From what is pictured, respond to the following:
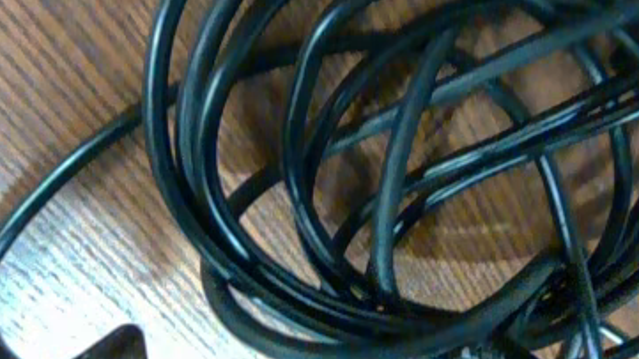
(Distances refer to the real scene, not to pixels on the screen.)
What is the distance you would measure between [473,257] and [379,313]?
1.45 inches

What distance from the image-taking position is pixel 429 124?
4.50 inches

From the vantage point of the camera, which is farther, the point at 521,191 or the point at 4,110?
the point at 521,191

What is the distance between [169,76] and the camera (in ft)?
0.318

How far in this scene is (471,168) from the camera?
108mm

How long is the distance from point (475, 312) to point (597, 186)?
55 mm

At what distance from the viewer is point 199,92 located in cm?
9.1

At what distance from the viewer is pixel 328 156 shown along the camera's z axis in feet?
0.350

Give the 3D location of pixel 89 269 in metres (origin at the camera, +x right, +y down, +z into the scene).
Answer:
(-0.042, 0.017, 0.107)

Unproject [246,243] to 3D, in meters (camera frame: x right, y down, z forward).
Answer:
(-0.013, 0.011, 0.100)

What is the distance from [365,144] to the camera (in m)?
0.111

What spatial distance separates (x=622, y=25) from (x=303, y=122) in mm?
58

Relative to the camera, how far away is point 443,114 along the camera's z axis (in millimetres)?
114

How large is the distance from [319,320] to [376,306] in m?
0.011

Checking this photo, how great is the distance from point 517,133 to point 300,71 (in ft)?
0.137

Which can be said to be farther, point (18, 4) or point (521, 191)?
point (521, 191)

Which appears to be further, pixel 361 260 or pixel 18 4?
pixel 361 260

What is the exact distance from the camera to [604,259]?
0.121 meters

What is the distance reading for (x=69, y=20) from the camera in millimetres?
89

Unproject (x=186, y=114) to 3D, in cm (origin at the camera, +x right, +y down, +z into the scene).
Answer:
(-2.1, -1.1, 9.2)

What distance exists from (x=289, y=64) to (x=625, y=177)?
0.247 feet
